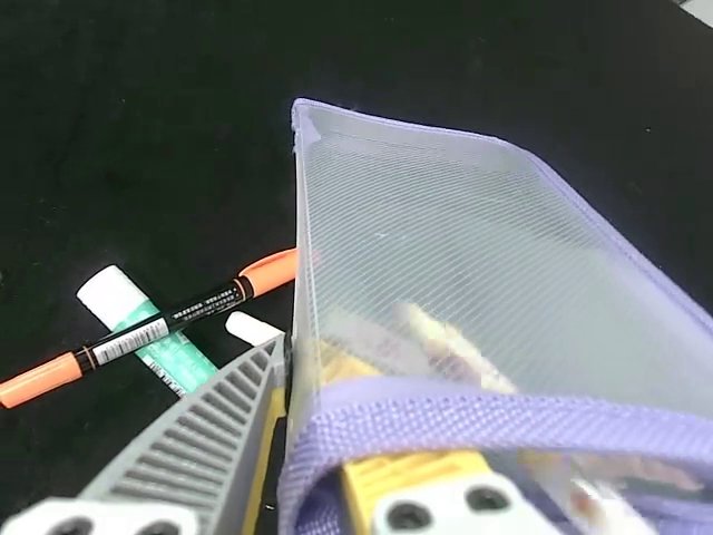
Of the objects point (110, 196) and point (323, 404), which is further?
point (110, 196)

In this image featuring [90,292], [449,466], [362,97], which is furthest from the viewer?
[362,97]

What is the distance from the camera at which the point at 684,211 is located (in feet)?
1.117

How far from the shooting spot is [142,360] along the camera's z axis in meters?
0.238

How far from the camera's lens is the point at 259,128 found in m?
0.269

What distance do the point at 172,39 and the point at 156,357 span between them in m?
0.162

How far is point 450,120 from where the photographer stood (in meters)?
0.301

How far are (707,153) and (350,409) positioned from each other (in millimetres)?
376

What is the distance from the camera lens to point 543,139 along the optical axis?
318mm

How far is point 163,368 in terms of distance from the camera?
8.79 inches

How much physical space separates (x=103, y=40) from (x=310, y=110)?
10.8cm

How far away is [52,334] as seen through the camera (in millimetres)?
230

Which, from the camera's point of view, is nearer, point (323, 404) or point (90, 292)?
point (323, 404)

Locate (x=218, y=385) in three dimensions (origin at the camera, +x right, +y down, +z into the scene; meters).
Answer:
(-0.027, 0.027, 0.111)

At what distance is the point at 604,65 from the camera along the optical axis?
339 mm

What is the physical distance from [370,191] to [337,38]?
0.350 ft

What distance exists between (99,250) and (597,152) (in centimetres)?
29.9

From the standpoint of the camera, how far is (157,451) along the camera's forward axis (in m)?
0.089

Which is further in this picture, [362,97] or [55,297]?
[362,97]

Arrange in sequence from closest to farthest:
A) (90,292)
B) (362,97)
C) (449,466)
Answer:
(449,466) < (90,292) < (362,97)

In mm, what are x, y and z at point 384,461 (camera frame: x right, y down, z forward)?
(7, 35, 88)

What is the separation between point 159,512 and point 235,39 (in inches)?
10.08

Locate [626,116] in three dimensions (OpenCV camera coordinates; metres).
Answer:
(0.188, -0.096, 0.338)
